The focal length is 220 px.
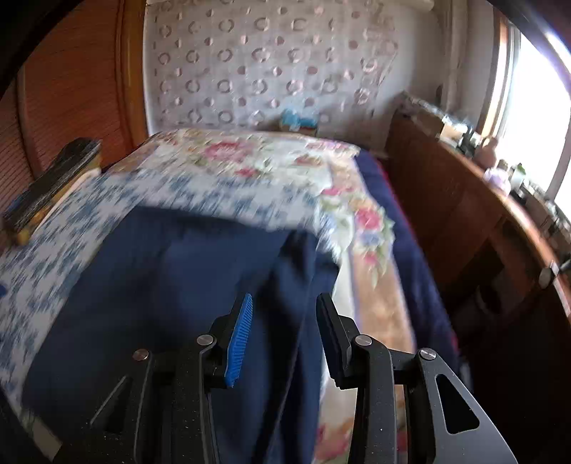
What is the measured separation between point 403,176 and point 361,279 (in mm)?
1450

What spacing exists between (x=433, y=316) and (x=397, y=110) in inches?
77.43

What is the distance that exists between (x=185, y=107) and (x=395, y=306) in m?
2.264

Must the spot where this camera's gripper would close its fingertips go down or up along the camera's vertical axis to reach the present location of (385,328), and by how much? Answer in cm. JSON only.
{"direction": "down", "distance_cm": 16.4}

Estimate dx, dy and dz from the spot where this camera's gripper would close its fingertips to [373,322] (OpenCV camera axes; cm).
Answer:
(21.4, 14.7, 36.1)

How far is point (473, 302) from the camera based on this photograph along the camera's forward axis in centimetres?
90.0

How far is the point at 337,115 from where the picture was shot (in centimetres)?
178.3

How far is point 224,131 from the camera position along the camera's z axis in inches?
52.92

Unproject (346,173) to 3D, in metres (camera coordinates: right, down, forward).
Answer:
(0.304, -0.354, 1.040)

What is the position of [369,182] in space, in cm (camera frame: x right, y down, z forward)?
(41.5, -31.0, 102.2)

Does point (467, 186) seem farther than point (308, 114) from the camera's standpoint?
No

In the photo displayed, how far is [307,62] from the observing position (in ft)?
4.720

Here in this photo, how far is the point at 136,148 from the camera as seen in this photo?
109.9 centimetres

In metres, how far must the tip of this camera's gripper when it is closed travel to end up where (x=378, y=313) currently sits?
0.464

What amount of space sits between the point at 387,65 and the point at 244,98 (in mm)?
1358

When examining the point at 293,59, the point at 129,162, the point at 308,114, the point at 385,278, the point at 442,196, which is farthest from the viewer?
the point at 308,114

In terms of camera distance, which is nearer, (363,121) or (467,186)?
(467,186)

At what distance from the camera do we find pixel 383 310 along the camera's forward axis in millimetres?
516

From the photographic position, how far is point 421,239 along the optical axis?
4.523ft

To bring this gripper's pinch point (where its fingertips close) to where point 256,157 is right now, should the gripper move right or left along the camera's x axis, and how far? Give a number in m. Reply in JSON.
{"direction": "left", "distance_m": 0.142}

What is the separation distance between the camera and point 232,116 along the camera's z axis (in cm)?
180.7

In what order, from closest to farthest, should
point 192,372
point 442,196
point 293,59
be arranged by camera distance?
point 192,372 < point 442,196 < point 293,59

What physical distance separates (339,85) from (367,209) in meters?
1.483

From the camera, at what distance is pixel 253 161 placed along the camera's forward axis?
104.4 cm

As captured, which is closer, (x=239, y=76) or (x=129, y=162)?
(x=129, y=162)

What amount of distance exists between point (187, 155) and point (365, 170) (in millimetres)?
968

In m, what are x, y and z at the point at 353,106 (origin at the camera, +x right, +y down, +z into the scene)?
(0.635, -1.275, 1.705)
